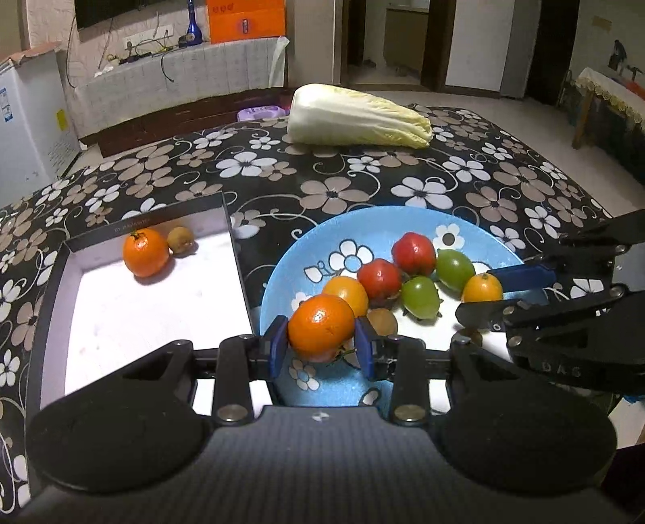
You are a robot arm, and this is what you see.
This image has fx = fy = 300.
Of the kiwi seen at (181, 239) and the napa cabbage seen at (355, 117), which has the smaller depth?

The kiwi.

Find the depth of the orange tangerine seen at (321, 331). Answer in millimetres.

140mm.

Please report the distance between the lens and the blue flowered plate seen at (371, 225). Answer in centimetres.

24.8cm.

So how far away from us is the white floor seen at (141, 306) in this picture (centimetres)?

21.4cm.

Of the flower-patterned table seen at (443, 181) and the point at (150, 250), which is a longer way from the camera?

The flower-patterned table seen at (443, 181).

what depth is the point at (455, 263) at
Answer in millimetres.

208mm.

